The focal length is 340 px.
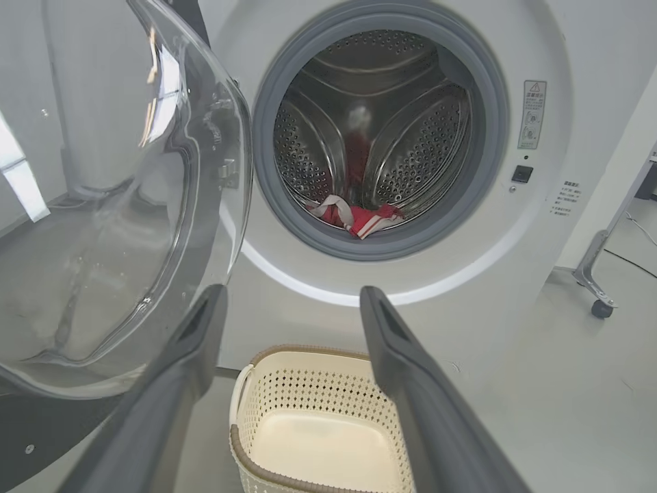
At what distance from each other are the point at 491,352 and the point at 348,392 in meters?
0.256

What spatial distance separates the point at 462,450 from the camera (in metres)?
0.052

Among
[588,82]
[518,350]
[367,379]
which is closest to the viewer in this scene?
[588,82]

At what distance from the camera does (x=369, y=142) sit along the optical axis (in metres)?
0.807

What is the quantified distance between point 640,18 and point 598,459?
0.719m

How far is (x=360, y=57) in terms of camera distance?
2.349ft

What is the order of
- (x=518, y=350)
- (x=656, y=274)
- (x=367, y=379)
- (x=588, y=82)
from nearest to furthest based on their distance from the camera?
(x=588, y=82) → (x=367, y=379) → (x=518, y=350) → (x=656, y=274)

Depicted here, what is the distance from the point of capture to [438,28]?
1.281 feet

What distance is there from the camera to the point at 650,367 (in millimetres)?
920

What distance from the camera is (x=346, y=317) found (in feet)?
1.808

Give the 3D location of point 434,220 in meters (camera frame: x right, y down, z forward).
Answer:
(0.152, -0.036, 0.503)

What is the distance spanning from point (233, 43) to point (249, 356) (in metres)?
0.495

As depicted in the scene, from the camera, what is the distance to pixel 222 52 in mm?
401

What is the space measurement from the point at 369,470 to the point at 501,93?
0.572 m

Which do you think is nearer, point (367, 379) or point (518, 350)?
point (367, 379)

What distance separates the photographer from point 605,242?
1.166 m

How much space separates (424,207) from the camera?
532 millimetres

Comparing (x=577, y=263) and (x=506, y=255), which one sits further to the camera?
(x=577, y=263)

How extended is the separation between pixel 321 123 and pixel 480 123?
17.22 inches

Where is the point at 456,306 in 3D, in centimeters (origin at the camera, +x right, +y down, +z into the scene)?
(20.0, 9.7, 54.1)

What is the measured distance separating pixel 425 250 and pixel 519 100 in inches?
8.78

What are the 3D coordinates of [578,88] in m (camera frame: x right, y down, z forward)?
(0.284, -0.179, 0.402)

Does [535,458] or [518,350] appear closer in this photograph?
[535,458]
